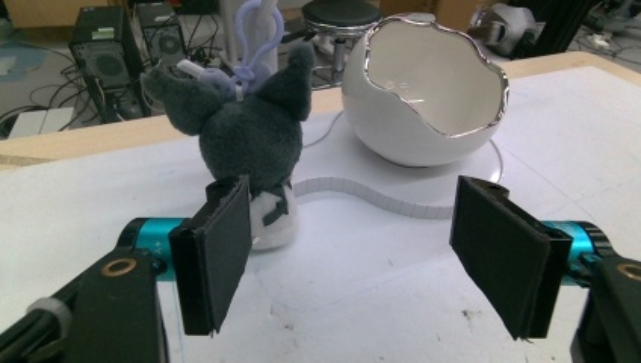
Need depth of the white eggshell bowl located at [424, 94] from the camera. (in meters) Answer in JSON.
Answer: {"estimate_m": 0.318}
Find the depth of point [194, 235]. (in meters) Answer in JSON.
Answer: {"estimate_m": 0.069}
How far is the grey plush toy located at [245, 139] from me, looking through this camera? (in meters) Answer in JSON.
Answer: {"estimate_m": 0.183}
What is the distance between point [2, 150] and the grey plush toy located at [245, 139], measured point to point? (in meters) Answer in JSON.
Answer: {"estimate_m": 0.294}
